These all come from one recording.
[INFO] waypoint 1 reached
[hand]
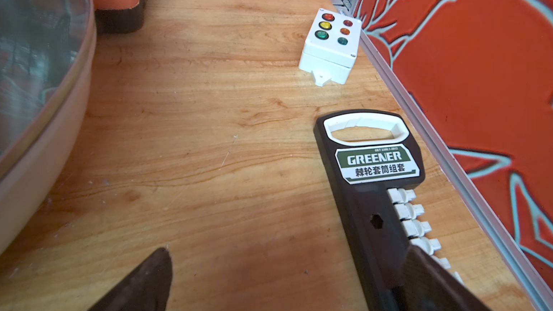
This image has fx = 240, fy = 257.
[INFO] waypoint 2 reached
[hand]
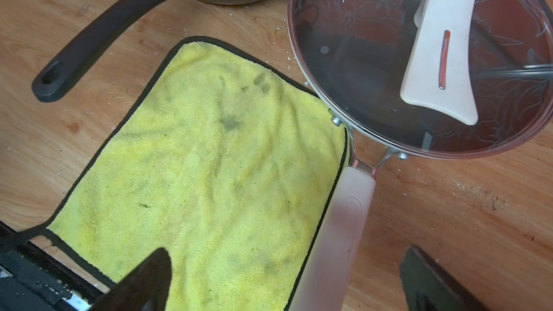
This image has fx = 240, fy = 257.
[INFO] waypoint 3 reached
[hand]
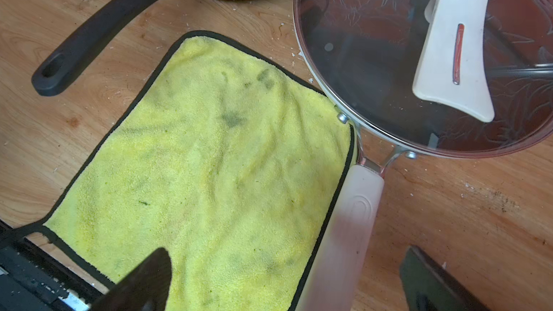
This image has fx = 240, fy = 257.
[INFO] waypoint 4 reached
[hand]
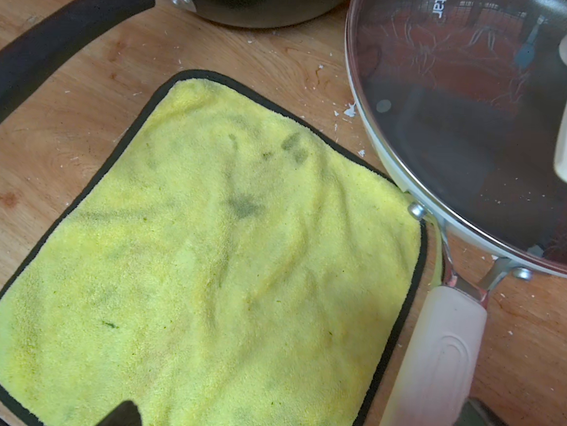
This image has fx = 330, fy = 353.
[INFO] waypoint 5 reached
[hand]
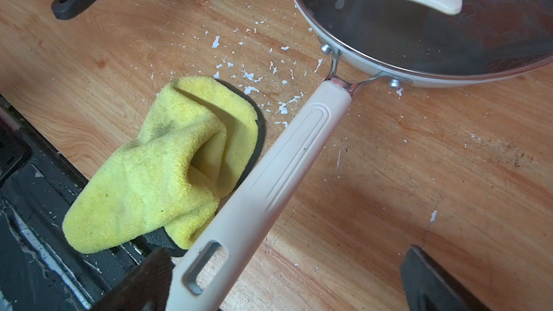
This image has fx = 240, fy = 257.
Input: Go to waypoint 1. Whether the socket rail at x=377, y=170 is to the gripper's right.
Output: yes
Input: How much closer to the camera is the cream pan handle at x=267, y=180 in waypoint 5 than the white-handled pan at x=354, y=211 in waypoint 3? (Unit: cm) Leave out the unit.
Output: 2.7
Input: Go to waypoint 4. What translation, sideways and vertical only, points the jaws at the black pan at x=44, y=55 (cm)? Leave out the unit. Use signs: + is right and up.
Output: -16.7, 8.7
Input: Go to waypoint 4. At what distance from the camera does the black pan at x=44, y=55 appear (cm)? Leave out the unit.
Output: 21.1
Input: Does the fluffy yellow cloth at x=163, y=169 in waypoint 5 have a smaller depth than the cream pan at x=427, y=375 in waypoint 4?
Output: no
